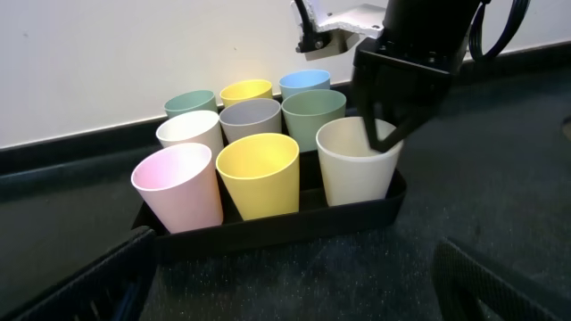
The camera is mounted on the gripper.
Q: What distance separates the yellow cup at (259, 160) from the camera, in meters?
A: Roughly 0.29 m from the viewpoint.
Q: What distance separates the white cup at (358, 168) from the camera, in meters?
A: Roughly 0.24 m from the viewpoint.
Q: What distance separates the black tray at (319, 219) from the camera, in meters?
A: Roughly 0.26 m from the viewpoint.
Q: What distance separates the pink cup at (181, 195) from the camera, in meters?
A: Roughly 0.25 m from the viewpoint.
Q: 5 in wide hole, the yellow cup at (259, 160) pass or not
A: yes
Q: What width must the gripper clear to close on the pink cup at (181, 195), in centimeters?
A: It measures about 7 cm.
